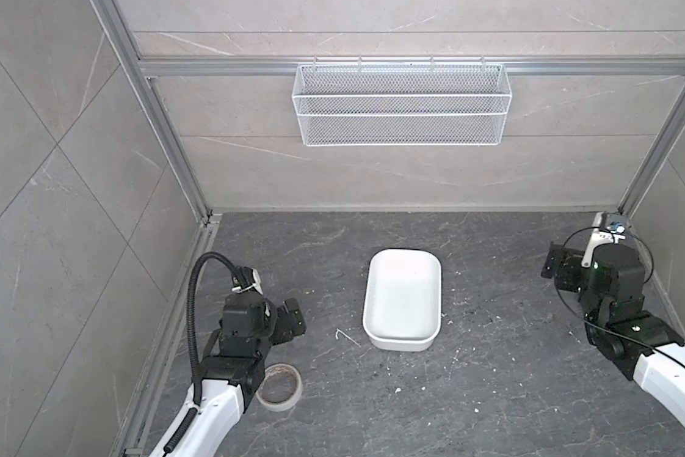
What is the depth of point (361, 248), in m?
1.145
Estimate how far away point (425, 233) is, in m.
1.181
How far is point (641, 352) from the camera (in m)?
0.552
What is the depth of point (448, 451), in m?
0.835
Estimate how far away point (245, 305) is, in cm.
63.5
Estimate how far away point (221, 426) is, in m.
0.543
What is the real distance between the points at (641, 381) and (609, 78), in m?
0.699
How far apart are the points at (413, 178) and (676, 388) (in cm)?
80.2
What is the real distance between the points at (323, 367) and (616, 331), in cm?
58.5
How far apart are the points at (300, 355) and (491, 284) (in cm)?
47.7
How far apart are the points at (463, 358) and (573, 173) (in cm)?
58.9
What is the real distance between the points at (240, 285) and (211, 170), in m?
0.556
